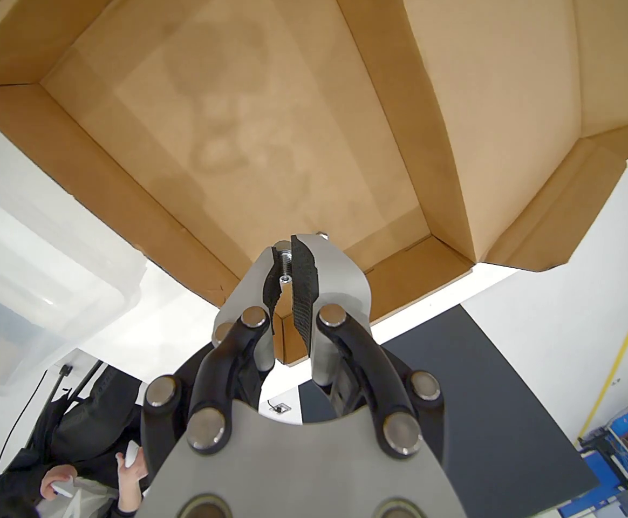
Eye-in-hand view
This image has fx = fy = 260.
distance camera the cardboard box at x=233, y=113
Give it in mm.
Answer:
Looks like 193 mm.
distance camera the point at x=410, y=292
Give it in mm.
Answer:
Looks like 253 mm.
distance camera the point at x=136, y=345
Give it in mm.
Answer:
Looks like 319 mm.
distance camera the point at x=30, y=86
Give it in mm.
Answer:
Looks like 152 mm.
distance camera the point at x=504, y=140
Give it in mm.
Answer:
Looks like 194 mm.
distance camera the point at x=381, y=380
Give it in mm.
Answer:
Looks like 69 mm.
